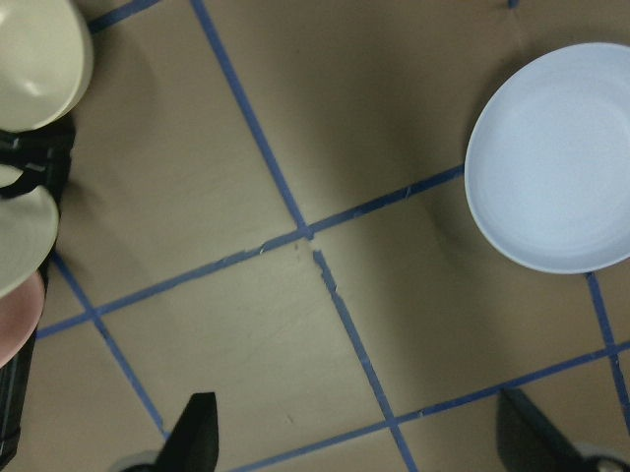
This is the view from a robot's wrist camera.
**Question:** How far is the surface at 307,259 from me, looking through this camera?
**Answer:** 0.494 m.

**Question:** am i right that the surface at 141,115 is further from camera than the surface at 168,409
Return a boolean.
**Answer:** False

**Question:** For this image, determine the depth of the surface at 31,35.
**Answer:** 0.402 m.

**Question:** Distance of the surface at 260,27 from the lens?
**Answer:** 0.429 m.

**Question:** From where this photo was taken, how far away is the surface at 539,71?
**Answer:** 0.411 m.

